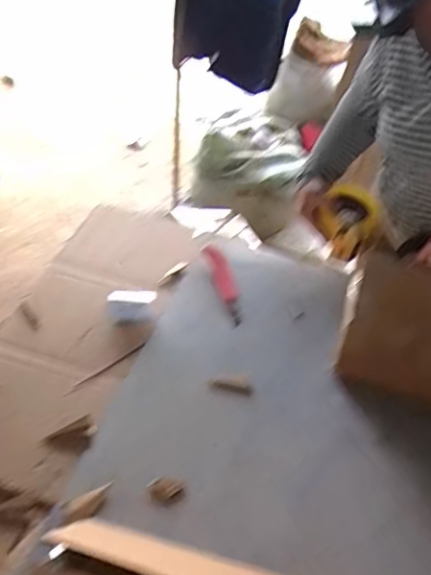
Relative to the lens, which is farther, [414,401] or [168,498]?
[414,401]

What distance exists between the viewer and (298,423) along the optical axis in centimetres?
86.5

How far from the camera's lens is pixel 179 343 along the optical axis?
939 mm

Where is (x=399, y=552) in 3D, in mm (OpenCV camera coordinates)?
(250, 360, 741)

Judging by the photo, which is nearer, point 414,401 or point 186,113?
point 414,401

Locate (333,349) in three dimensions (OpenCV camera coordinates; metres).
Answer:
(0.208, 0.110, 0.959)

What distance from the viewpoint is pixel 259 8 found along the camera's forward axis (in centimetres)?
150.2

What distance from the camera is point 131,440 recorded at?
81.4 centimetres

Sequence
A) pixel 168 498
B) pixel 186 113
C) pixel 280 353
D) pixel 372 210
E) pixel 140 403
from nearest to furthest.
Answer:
pixel 168 498, pixel 140 403, pixel 280 353, pixel 372 210, pixel 186 113

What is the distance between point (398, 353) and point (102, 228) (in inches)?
24.13

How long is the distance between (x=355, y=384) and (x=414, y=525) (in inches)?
9.16

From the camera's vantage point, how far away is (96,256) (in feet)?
3.510

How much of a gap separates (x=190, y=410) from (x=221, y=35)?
1126 millimetres

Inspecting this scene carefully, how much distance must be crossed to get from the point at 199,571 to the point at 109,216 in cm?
73.7

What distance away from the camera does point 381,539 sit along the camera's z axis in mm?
753

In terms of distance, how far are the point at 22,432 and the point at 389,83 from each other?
85.6cm

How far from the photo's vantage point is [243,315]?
997 mm

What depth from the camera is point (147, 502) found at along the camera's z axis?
760mm

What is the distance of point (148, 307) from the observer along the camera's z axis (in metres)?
0.975

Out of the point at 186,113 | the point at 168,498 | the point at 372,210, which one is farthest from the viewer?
the point at 186,113

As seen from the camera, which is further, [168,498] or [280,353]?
[280,353]

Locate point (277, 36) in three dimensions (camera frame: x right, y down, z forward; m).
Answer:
(0.182, -0.729, 1.582)

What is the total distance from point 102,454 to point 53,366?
185 millimetres
